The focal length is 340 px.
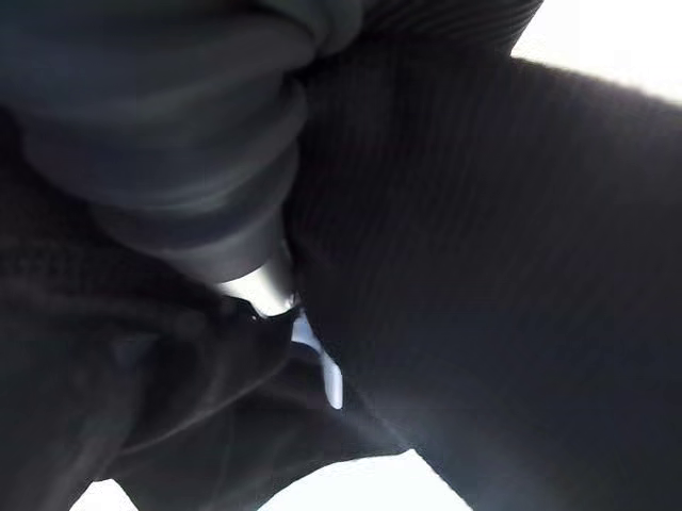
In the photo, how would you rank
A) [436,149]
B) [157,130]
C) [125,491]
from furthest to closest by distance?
[125,491]
[436,149]
[157,130]

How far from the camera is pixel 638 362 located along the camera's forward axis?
0.166 feet

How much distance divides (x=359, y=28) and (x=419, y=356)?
0.068 metres

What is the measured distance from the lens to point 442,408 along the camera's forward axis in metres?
0.070

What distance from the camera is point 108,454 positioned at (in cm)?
8.1

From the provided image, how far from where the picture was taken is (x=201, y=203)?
0.198 ft

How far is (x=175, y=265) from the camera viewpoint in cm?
6.4

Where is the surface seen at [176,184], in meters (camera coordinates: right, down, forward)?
(-0.023, -0.013, 0.051)

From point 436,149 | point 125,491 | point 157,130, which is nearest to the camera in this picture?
point 157,130

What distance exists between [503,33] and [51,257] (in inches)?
4.51

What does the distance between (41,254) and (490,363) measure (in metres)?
0.098

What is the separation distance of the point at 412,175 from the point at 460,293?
0.026 metres

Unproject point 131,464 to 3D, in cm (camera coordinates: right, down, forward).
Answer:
(-7.1, 7.0, 12.1)

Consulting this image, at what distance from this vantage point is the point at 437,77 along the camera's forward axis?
6.9cm

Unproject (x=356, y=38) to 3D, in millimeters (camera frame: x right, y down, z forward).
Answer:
(7, -53, 76)

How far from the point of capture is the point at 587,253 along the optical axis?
5.3 centimetres

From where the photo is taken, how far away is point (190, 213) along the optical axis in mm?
61

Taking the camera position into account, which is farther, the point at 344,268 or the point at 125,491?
the point at 125,491

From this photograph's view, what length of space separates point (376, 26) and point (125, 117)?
0.061 m

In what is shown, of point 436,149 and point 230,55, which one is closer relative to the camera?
point 230,55

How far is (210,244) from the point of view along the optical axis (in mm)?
62

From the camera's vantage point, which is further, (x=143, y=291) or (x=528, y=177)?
(x=143, y=291)

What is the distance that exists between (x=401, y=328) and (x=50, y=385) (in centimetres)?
7.3
